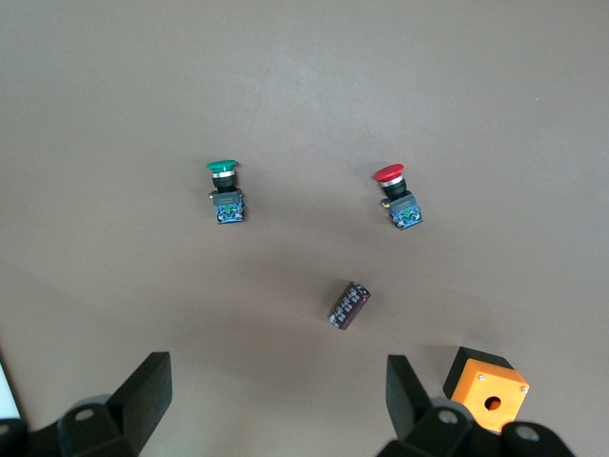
**Find the left/right offset of the red button relative to the tips of the gripper.**
0.116 m right

**What's the forward offset of the red button from the fingertips along the tool axis?**
around 0.298 m

